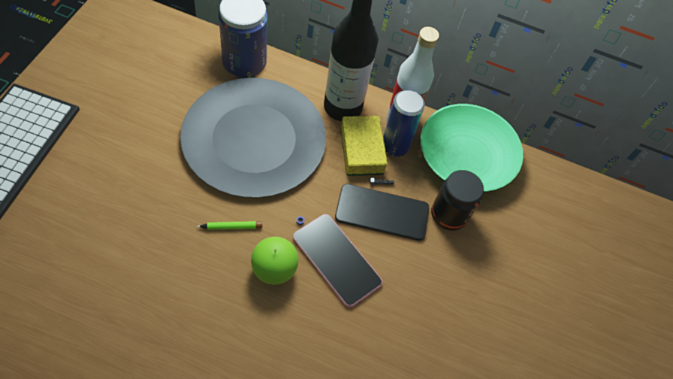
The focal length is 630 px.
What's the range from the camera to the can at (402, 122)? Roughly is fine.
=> 1.06 m
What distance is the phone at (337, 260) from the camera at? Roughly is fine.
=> 1.03 m
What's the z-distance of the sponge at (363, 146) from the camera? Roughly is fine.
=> 1.11 m
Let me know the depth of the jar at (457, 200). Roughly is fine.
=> 1.00 m
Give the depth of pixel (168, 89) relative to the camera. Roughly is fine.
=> 1.18 m
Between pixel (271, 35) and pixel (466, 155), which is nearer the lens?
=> pixel (466, 155)
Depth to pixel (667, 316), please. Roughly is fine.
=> 1.05 m
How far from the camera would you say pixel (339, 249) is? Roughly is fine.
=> 1.04 m
